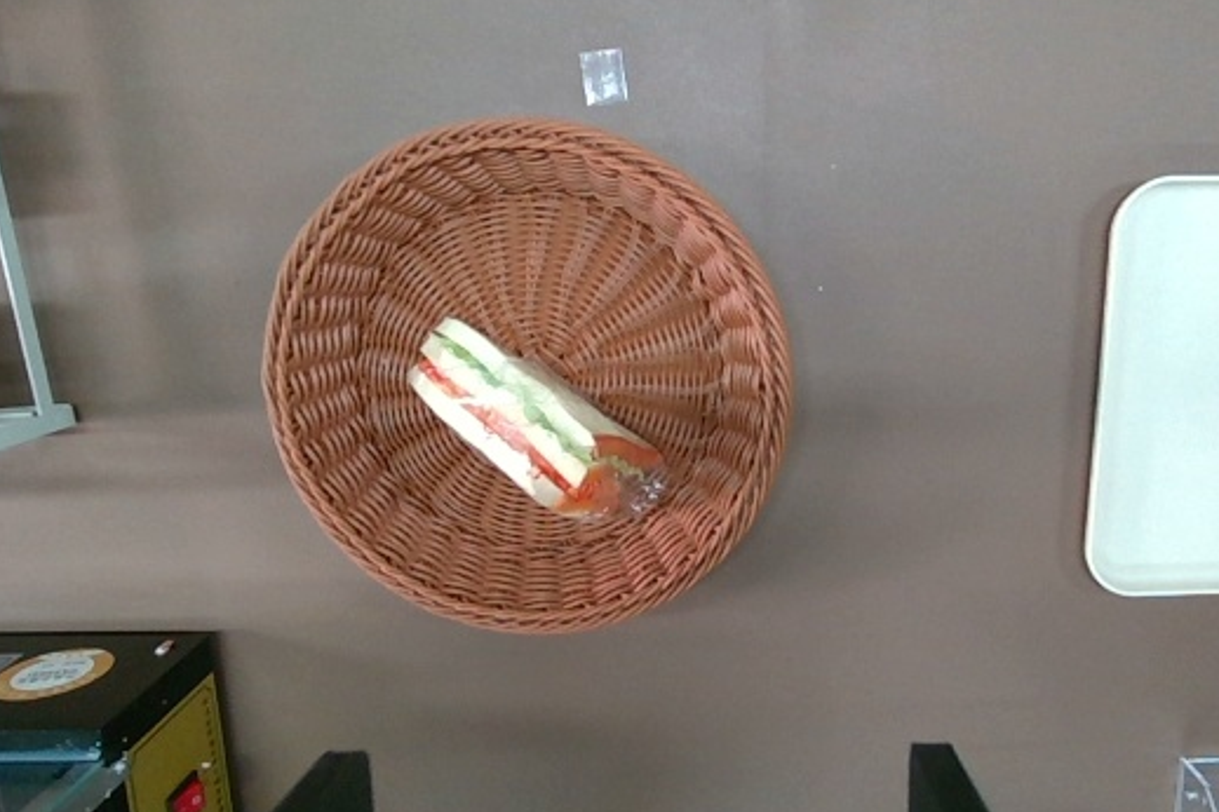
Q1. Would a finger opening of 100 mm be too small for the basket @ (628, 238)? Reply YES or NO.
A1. YES

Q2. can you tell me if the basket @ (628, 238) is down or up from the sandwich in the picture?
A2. Up

